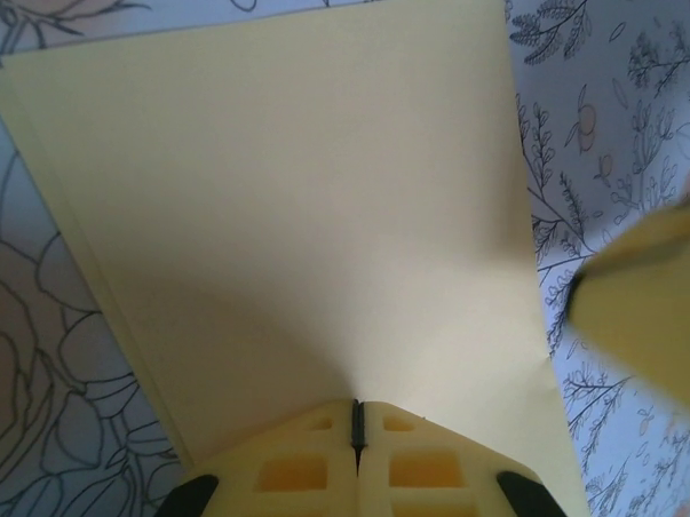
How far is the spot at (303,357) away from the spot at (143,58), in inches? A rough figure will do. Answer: It comes to 2 in.
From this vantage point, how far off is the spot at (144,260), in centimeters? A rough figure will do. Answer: I'd say 7 cm.
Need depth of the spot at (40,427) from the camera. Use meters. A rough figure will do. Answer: Close to 0.06 m.
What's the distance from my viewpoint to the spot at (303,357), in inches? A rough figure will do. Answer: Close to 3 in.
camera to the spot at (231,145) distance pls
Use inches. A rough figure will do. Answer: I'd say 3 in.
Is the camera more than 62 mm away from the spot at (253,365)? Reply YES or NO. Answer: YES
